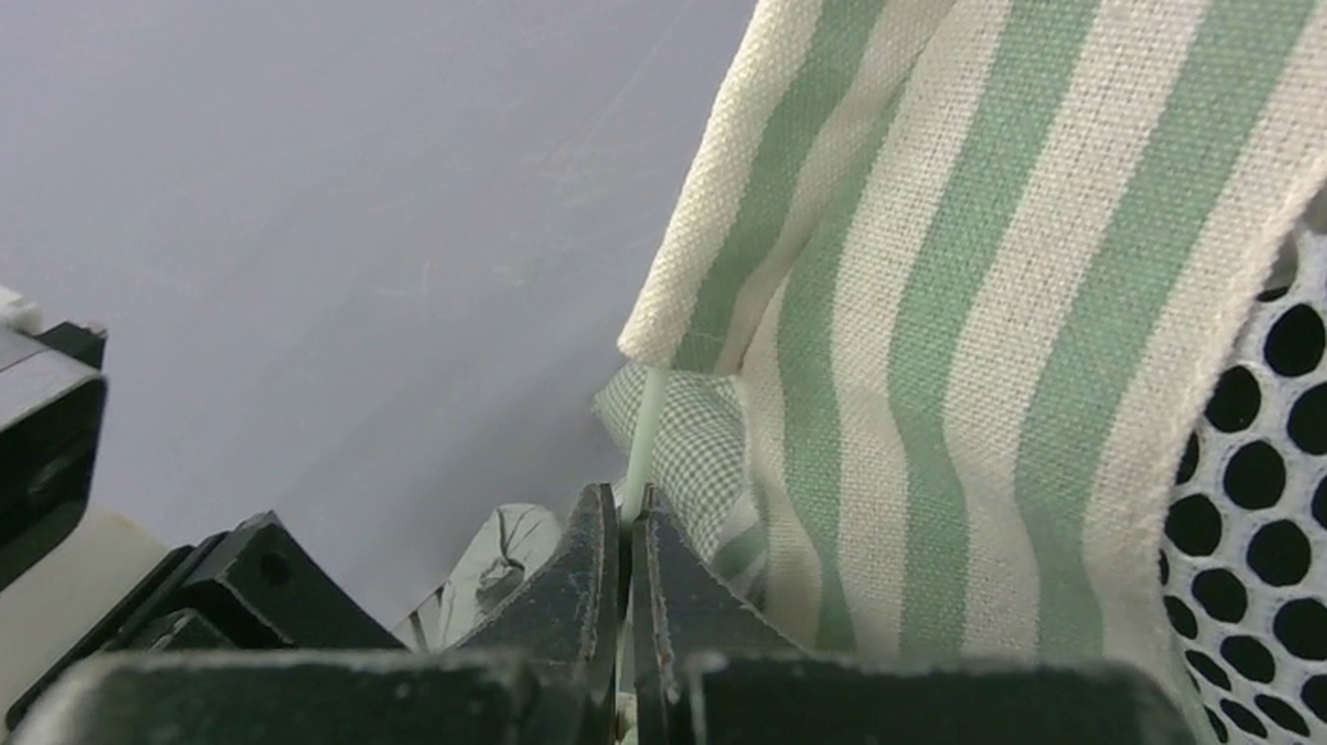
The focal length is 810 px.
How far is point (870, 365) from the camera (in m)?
0.145
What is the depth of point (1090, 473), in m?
0.128
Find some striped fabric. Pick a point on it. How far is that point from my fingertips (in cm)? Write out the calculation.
Where the fingertips would meet: pixel (627, 506), depth ≈ 14.9 cm
Striped fabric: pixel (1026, 143), depth ≈ 12.6 cm
Ahead = object depth - fingertip depth = 12.6 - 14.9 = -2.3 cm
Right of the fingertips ≈ 6.3 cm
Down from the fingertips ≈ -5.9 cm
Total distance = √(ahead² + right² + down²) = √((-2.3)² + 6.3² + (-5.9)²) = 8.9 cm
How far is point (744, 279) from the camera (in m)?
0.143
